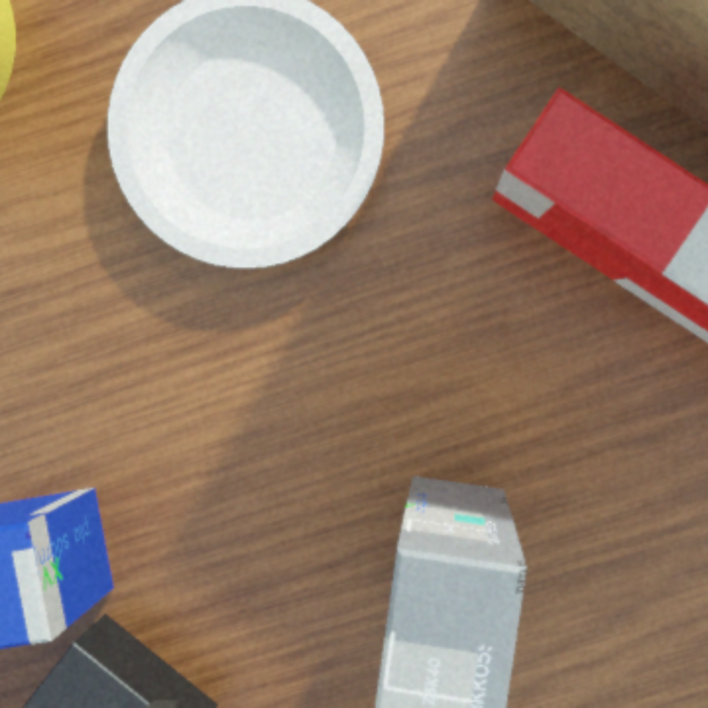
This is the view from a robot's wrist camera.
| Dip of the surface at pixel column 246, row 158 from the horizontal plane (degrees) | 0 |
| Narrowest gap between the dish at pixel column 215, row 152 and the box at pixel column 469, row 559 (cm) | 5.3 |
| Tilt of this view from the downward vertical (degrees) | 6 |
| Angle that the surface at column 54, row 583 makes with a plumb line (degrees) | 0 |
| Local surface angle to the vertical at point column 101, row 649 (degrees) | 1 |
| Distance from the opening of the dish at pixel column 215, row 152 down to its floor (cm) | 0.7 |
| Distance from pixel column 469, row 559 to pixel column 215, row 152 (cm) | 10.9 |
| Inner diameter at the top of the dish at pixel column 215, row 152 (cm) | 5.0 |
